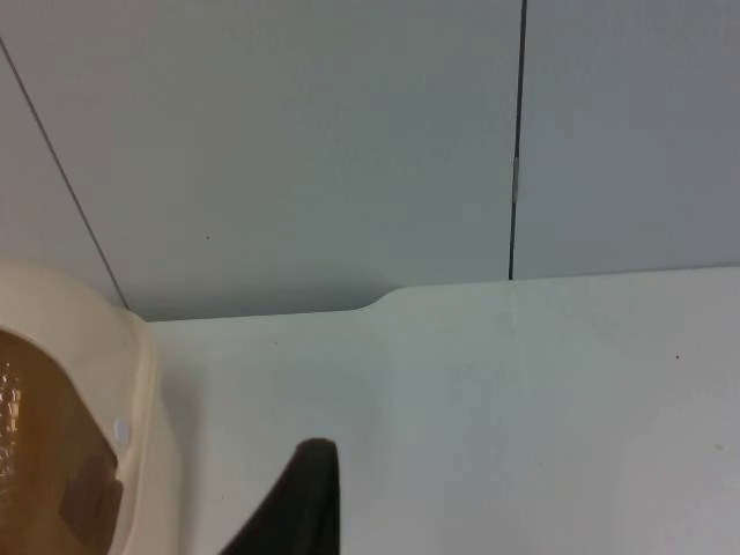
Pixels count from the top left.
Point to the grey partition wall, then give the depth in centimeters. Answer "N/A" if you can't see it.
<289, 139>, 58.1 cm
